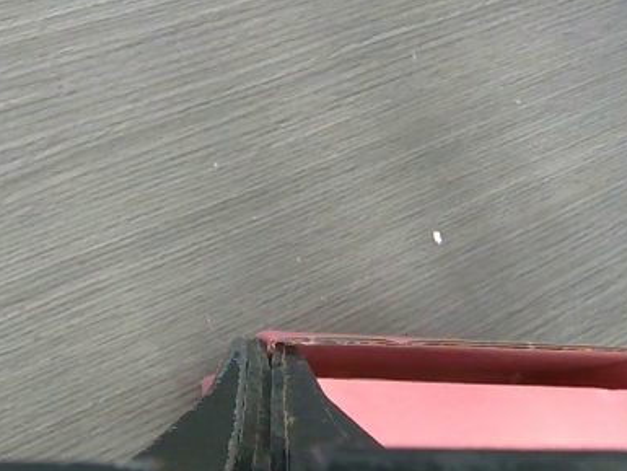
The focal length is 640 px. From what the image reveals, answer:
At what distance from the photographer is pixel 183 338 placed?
0.228m

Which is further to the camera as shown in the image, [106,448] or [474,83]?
[474,83]

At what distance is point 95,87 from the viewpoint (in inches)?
9.71

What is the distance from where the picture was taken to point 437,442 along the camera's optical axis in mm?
156

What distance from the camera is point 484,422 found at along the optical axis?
16.1 centimetres

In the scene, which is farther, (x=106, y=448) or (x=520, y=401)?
(x=106, y=448)

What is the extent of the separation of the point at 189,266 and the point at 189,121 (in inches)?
2.32

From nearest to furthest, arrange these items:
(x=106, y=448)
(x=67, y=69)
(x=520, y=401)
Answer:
(x=520, y=401) → (x=106, y=448) → (x=67, y=69)

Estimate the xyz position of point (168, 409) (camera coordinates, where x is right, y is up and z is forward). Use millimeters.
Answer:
(-51, -61, 219)

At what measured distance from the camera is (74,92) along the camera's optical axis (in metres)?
0.244

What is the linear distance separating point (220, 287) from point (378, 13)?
0.146 metres

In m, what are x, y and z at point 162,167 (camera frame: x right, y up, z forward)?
(-0.058, 0.026, 0.245)

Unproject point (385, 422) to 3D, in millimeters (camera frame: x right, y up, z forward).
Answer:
(17, -45, 152)

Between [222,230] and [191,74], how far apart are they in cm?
6.6

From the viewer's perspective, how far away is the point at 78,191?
23.3cm

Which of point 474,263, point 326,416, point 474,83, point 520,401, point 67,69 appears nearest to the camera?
point 326,416

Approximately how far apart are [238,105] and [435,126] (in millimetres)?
87

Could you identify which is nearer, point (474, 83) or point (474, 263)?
point (474, 263)

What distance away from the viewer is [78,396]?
0.695 ft

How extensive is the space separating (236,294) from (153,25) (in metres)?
0.115

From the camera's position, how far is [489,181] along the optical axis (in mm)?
285

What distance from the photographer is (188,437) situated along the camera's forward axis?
0.088 meters

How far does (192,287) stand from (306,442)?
0.154 m
